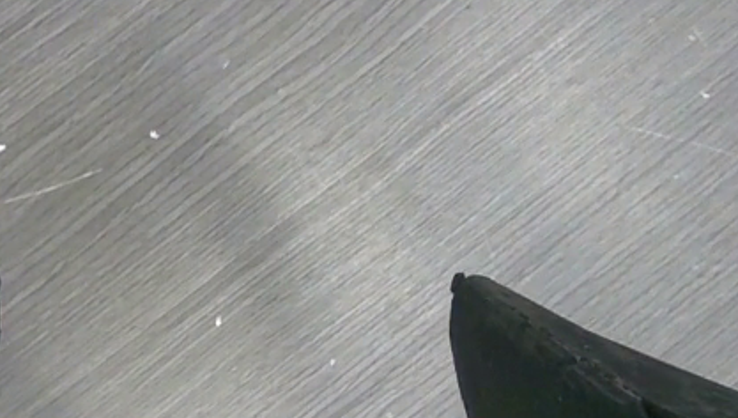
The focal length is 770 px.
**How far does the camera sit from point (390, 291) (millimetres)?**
294 millimetres.

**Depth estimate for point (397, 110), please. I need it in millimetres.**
290 millimetres.

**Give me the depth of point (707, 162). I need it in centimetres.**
31.7 centimetres.

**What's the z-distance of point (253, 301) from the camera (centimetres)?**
28.3 centimetres.

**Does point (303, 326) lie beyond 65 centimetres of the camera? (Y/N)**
N.

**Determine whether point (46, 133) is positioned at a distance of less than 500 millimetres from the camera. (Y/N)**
Y.

